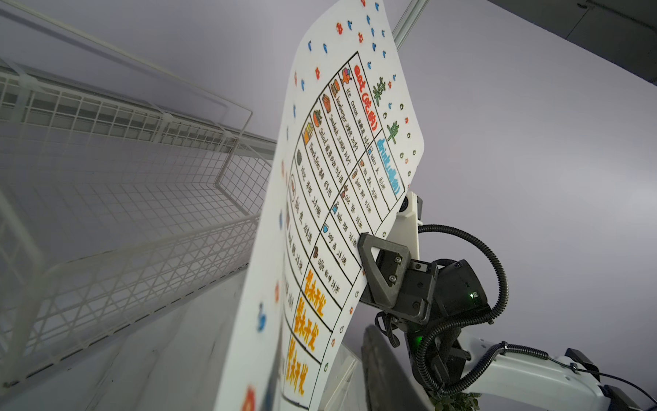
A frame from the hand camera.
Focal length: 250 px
the spot at (509, 357) depth ... 0.35 meters
estimated depth of the spot at (337, 111) ... 0.17 meters
the spot at (383, 282) depth estimate ... 0.25 meters
the spot at (345, 35) vs the spot at (533, 82) nearer ... The spot at (345, 35)
